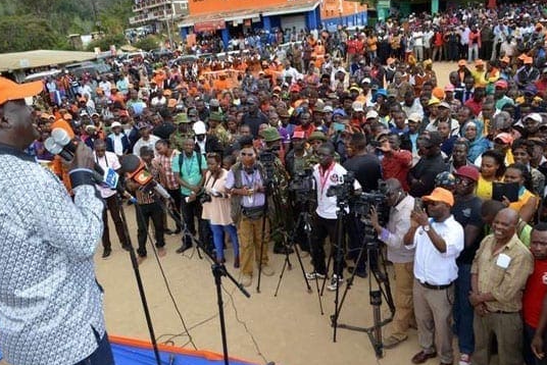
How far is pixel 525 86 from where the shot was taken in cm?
918

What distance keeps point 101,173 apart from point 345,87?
11266 mm

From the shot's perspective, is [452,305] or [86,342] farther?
[452,305]

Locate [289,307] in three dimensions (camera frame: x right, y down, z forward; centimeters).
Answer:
(17, 138, 519)

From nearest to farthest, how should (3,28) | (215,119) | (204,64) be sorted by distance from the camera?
(215,119)
(204,64)
(3,28)

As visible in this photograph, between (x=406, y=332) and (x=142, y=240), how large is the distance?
396 centimetres

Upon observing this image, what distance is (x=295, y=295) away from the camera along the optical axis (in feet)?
17.7

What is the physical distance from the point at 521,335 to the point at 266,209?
294 cm

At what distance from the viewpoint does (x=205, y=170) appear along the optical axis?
6308mm

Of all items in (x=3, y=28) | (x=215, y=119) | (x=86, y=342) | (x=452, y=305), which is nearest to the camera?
(x=86, y=342)

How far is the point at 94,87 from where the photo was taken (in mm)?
18440

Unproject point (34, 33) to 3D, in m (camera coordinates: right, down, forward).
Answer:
(-21.89, -13.67, 42.41)

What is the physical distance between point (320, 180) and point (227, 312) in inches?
71.1

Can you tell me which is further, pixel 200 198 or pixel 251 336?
pixel 200 198

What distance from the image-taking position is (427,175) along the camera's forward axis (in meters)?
4.92

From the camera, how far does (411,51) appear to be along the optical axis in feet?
61.4

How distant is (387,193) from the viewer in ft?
13.2

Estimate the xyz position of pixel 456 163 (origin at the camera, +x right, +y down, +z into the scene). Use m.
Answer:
(1.93, -0.20, 4.98)

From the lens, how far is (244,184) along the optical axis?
5.46 metres

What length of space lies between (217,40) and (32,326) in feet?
101

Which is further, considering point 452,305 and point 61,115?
point 61,115

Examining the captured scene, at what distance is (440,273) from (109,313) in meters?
3.80

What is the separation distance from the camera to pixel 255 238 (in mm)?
5777
